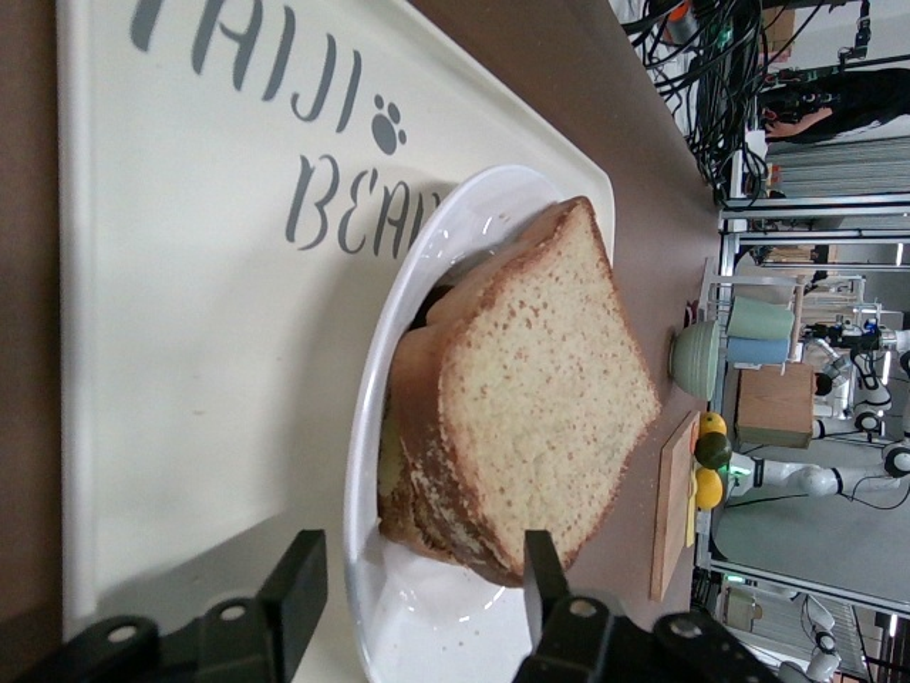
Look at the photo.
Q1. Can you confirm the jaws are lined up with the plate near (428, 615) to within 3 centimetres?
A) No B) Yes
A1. A

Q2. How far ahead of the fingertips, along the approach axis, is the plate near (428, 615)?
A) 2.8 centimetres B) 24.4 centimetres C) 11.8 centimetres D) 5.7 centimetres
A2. D

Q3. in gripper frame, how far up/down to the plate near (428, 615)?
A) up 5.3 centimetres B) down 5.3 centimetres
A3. B

